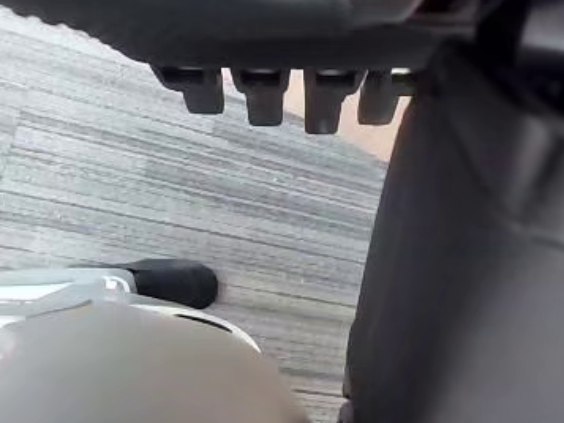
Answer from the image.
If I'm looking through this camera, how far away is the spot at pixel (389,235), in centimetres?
6.0 cm.
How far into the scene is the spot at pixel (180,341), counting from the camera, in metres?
0.103 m.
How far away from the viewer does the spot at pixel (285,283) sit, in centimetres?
64.7 cm.
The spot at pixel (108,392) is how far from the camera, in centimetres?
8.1 cm.
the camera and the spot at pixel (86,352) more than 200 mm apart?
No.
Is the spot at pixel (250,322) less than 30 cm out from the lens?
No.
